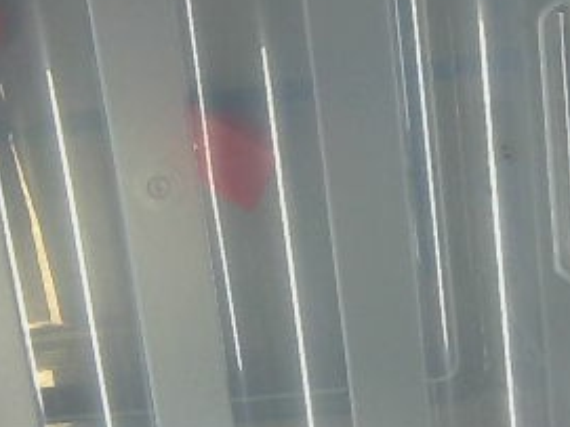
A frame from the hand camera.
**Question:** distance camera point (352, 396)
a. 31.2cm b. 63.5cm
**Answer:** a.

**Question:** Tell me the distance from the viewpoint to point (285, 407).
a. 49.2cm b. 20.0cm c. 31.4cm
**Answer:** c.

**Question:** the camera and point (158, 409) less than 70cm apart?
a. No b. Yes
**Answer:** b.

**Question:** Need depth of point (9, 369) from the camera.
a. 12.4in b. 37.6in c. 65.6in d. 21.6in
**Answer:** a.

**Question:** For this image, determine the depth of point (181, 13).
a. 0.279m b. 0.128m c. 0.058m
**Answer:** a.

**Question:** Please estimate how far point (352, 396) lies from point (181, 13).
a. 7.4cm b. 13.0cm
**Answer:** b.

